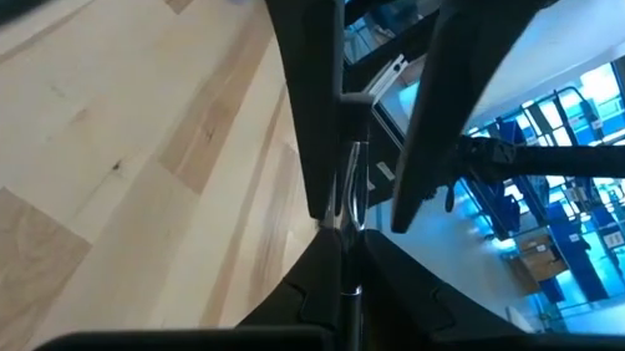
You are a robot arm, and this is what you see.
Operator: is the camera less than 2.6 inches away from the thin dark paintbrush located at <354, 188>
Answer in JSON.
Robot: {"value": false}
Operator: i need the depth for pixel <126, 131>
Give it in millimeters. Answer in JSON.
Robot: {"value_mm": 255}
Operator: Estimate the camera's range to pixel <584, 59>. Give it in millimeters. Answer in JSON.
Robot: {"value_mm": 3531}
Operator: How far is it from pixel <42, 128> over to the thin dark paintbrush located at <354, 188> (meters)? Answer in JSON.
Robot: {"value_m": 0.184}
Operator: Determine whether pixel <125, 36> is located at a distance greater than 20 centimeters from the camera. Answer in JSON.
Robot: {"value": true}
